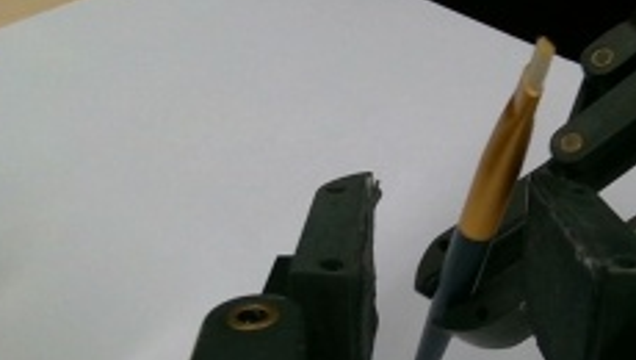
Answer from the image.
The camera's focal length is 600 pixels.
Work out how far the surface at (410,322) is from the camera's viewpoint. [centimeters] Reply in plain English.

It's 27.5 cm away.

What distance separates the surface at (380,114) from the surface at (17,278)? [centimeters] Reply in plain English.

My estimate is 22.4 cm.

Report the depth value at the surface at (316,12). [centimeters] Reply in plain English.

It's roughly 49.6 cm from the lens.

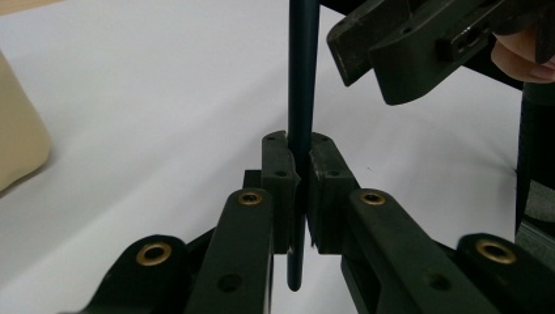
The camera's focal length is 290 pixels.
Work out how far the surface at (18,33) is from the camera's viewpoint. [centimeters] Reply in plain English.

It's 26.9 cm away.

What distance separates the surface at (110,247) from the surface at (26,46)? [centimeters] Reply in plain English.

My estimate is 22.6 cm.

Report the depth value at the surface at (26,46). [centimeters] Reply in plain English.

It's roughly 25.9 cm from the lens.

